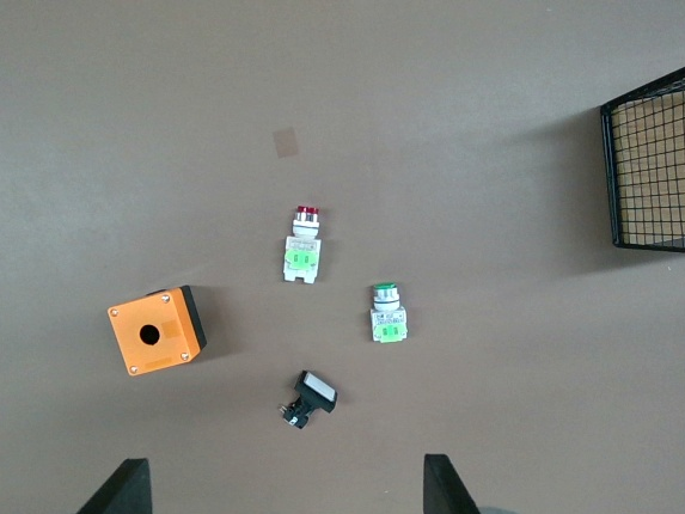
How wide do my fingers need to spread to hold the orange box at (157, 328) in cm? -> 8.7cm
